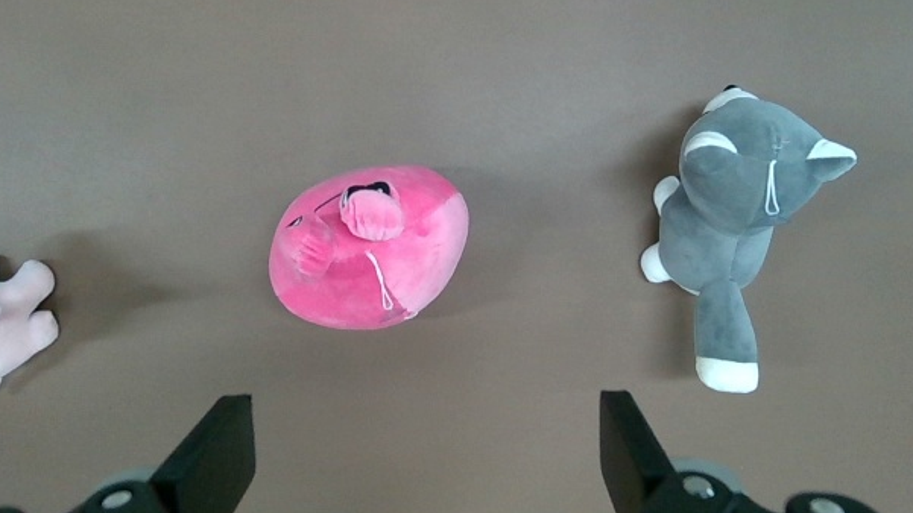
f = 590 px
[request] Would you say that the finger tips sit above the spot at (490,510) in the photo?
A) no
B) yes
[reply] B
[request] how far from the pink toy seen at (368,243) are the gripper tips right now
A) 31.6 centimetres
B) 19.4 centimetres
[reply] A
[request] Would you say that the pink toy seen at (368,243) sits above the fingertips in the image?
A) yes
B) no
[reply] A
